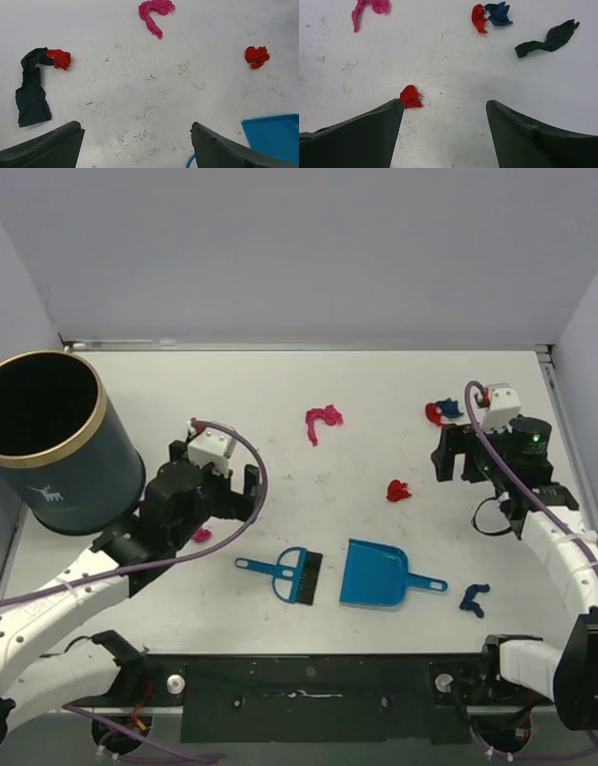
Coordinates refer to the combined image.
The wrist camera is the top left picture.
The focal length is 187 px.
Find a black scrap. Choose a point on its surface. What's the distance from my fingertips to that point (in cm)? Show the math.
Where the fingertips would meet: at (135, 125), depth: about 14.9 cm
Black scrap: at (32, 93), depth: about 31.7 cm
Ahead = object depth - fingertip depth = 31.7 - 14.9 = 16.8 cm
Right of the fingertips: about -18.4 cm
Down from the fingertips: about -3.5 cm
Distance = sqrt(ahead^2 + right^2 + down^2) = sqrt(16.8^2 + (-18.4)^2 + (-3.5)^2) = 25.2 cm
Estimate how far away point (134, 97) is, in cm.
34.1
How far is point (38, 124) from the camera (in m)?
0.316
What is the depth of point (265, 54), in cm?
36.0
